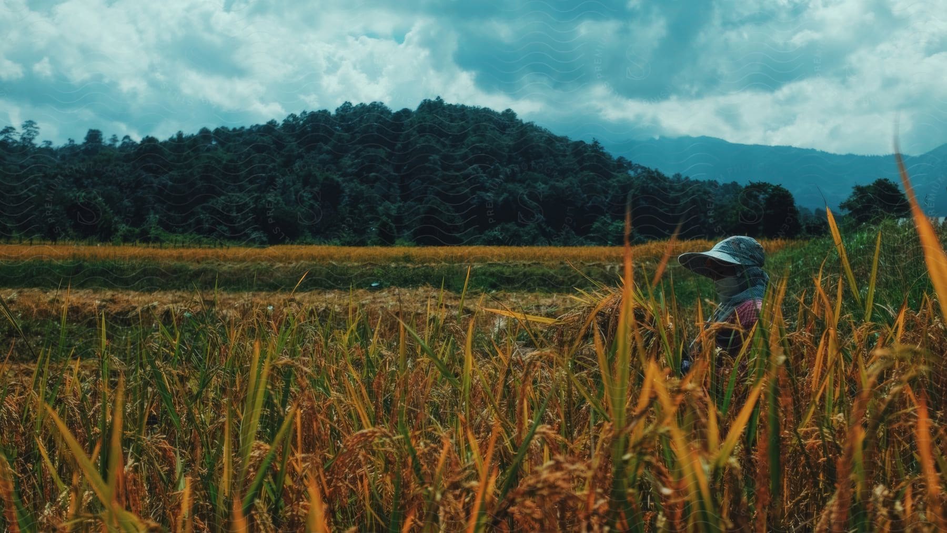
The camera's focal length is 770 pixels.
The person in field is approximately 0.4 m in width.
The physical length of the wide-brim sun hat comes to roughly 0.3 m.
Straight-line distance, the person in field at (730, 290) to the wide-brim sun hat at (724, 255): 0.2 m.
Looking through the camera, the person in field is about 3.0 m away.
